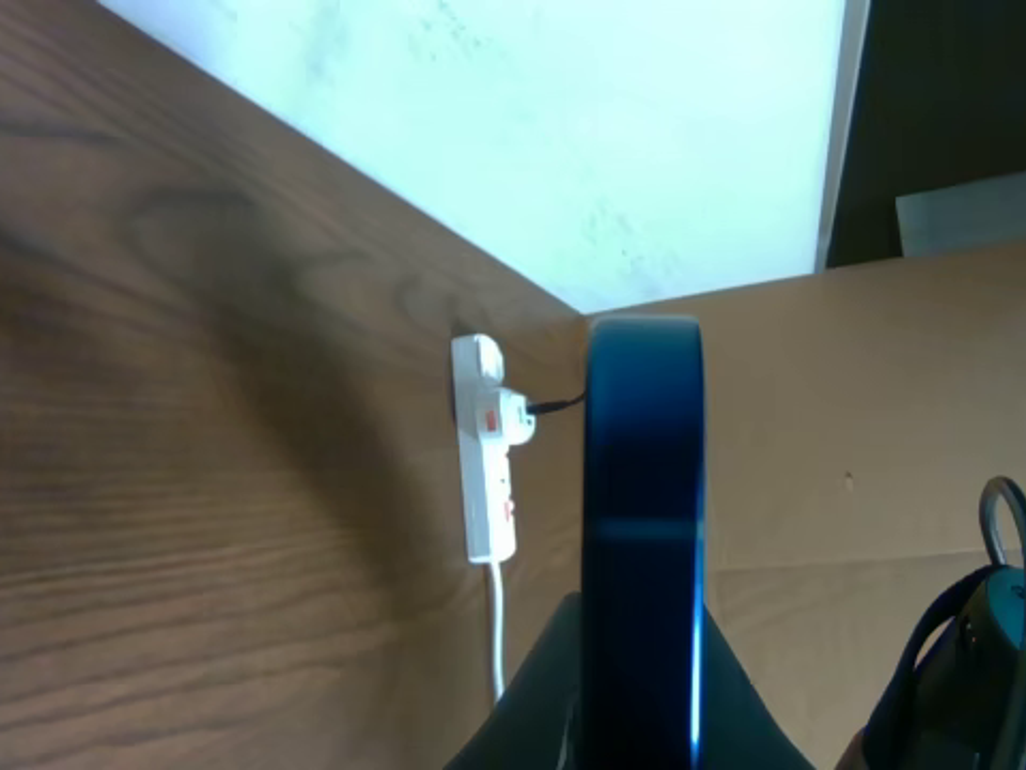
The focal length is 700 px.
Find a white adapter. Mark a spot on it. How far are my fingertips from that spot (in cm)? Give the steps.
Where the fingertips would meet: at (611, 632), depth ≈ 9.5 cm
White adapter: at (496, 424), depth ≈ 61.0 cm
Forward = object depth - fingertip depth = 61.0 - 9.5 = 51.5 cm
Right of the fingertips ≈ -10.6 cm
Down from the fingertips ≈ 0.0 cm
Straight-line distance = sqrt(forward^2 + right^2 + down^2) = sqrt(51.5^2 + (-10.6)^2 + 0.0^2) = 52.6 cm
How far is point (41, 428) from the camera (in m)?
0.273
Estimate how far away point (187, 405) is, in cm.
34.3
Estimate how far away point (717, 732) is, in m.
0.062
